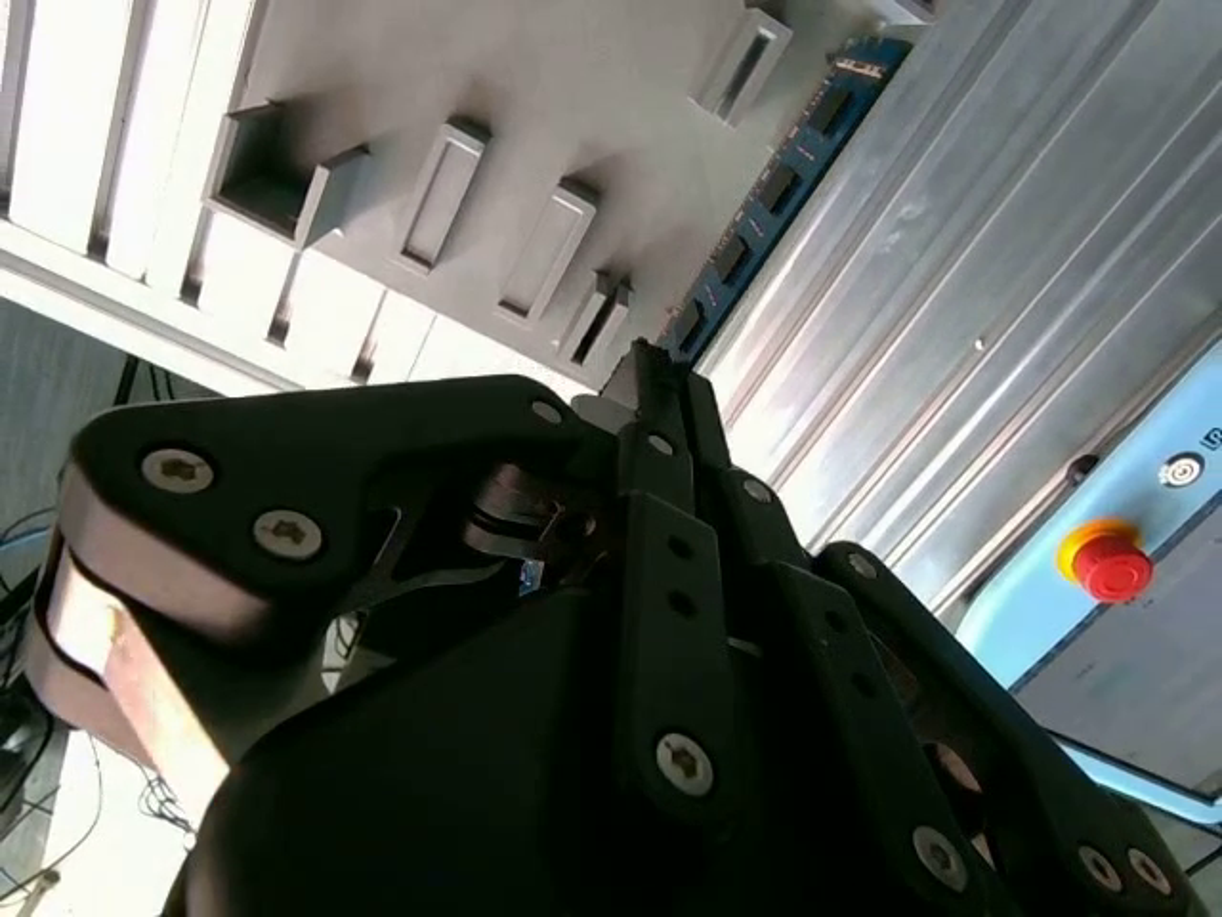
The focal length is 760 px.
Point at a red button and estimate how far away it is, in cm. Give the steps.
Location: (1114, 568)
Opposite edges: (1085, 543), (1138, 595)
Apparent size = sqrt((1138 - 1085)^2 + (595 - 543)^2) = 74 px
True size: about 3.1 cm
Distance from the camera = focal length * true size / apparent size = 760 * 3.1 / 74 = 31.8 cm
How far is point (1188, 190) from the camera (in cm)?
29.6
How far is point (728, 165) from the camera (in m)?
0.290
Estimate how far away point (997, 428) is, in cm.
35.0
